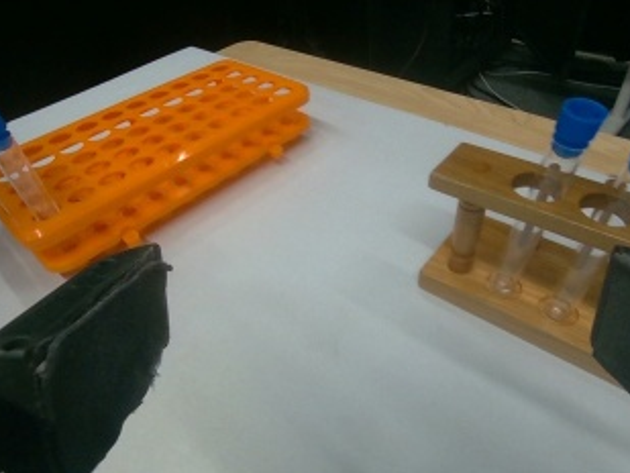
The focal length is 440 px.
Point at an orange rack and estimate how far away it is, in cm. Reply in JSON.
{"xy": [135, 162], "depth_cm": 31.5}
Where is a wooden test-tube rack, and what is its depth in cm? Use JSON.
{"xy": [480, 176], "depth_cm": 20.7}
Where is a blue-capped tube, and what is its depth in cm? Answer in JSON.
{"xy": [578, 121], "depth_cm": 16.6}
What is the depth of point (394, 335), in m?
0.248
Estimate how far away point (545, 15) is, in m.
1.617
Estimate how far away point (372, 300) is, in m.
0.267
